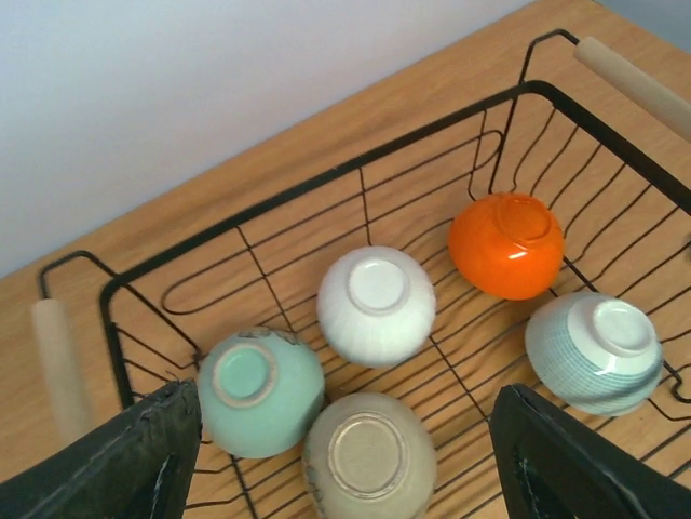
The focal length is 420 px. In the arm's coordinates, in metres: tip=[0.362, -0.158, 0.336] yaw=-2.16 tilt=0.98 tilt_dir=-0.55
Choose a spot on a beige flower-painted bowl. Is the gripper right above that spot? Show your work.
Beige flower-painted bowl: at (368, 454)
Where the gripper would land: (364, 471)
Offset right in the image ≈ 0.003 m
Offset up in the image ≈ 0.012 m
Image right, in the arm's axes = (cos(yaw), sin(yaw)) = (cos(-2.16), sin(-2.16)) = (-0.556, -0.831)
Image up, in the arm's axes = (-sin(yaw), cos(yaw)) = (0.831, -0.556)
Move = offset right × image right + offset up × image up = 0.003 × (-0.556, -0.831) + 0.012 × (0.831, -0.556) = (0.008, -0.009) m
Target = tip + move = (0.362, -0.158) + (0.008, -0.009) = (0.370, -0.167) m
Distance to move = √(0.008² + (-0.009)²) = 0.012 m
Lined up (within 0.02 m)? 0.012 < 0.02, so yes
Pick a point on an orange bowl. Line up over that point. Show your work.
Orange bowl: at (504, 238)
Where the gripper would land: (364, 471)
Offset right in the image ≈ 0.133 m
Offset up in the image ≈ 0.195 m
Image right, in the arm's axes = (cos(yaw), sin(yaw)) = (cos(-2.16), sin(-2.16)) = (-0.556, -0.831)
Image up, in the arm's axes = (-sin(yaw), cos(yaw)) = (0.831, -0.556)
Move = offset right × image right + offset up × image up = 0.133 × (-0.556, -0.831) + 0.195 × (0.831, -0.556) = (0.088, -0.219) m
Target = tip + move = (0.362, -0.158) + (0.088, -0.219) = (0.450, -0.377) m
Distance to move = √(0.088² + (-0.219)²) = 0.236 m
Already lined up (within 0.02 m)? 0.236 ≥ 0.02, so no
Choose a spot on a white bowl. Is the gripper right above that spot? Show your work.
White bowl: at (375, 297)
Where the gripper would land: (364, 471)
Offset right in the image ≈ 0.011 m
Offset up in the image ≈ 0.136 m
Image right, in the arm's axes = (cos(yaw), sin(yaw)) = (cos(-2.16), sin(-2.16)) = (-0.556, -0.831)
Image up, in the arm's axes = (-sin(yaw), cos(yaw)) = (0.831, -0.556)
Move = offset right × image right + offset up × image up = 0.011 × (-0.556, -0.831) + 0.136 × (0.831, -0.556) = (0.107, -0.085) m
Target = tip + move = (0.362, -0.158) + (0.107, -0.085) = (0.469, -0.243) m
Distance to move = √(0.107² + (-0.085)²) = 0.137 m
Lined up (within 0.02 m)? 0.137 ≥ 0.02, so no
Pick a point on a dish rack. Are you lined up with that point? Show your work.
Dish rack: at (251, 270)
Where the gripper would land: (364, 471)
Offset right in the image ≈ -0.128 m
Offset up in the image ≈ 0.209 m
Image right, in the arm's axes = (cos(yaw), sin(yaw)) = (cos(-2.16), sin(-2.16)) = (-0.556, -0.831)
Image up, in the arm's axes = (-sin(yaw), cos(yaw)) = (0.831, -0.556)
Move = offset right × image right + offset up × image up = -0.128 × (-0.556, -0.831) + 0.209 × (0.831, -0.556) = (0.245, -0.010) m
Target = tip + move = (0.362, -0.158) + (0.245, -0.010) = (0.607, -0.168) m
Distance to move = √(0.245² + (-0.010)²) = 0.245 m
Lined up (within 0.02 m)? 0.245 ≥ 0.02, so no
